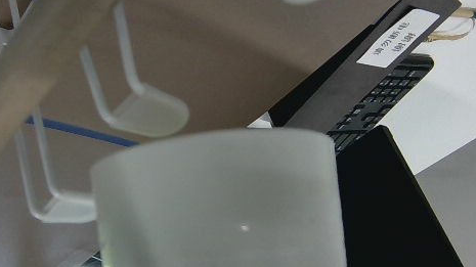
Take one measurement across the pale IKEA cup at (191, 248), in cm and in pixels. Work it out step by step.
True span ≈ 6.3 cm
Edges: (102, 257), (342, 235)
Apparent span = √((342 - 102)² + (257 - 235)²) = 241 px
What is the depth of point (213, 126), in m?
0.467
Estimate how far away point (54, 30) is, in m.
0.094
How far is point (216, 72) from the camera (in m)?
0.402
